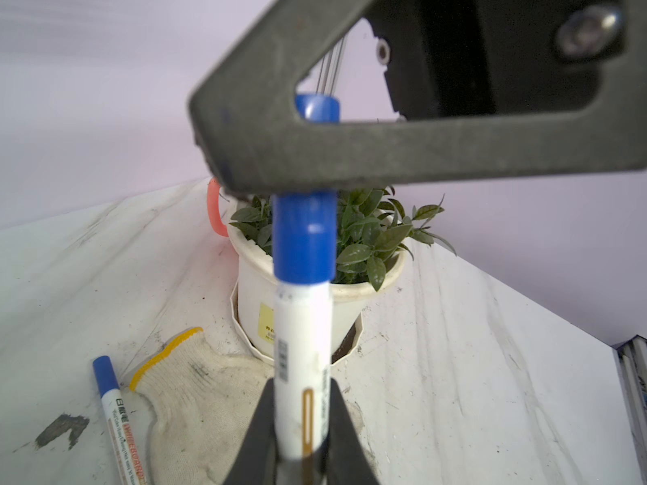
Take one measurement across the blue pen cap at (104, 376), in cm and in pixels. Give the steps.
Actual size ≈ 3.1 cm
Edge pixels: (98, 357), (109, 390)
Size in the image = √((109 - 98)² + (390 - 357)²) = 35 px
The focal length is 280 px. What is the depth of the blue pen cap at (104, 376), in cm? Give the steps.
Distance = focal length × actual size / size in the image = 280 × 3.1 / 35 = 24.8 cm
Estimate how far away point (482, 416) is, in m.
0.303
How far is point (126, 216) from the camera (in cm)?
41.0
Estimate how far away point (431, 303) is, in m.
0.420
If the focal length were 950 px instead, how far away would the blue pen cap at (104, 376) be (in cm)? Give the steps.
Distance = focal length × actual size / size in the image = 950 × 3.1 / 35 = 84.1 cm
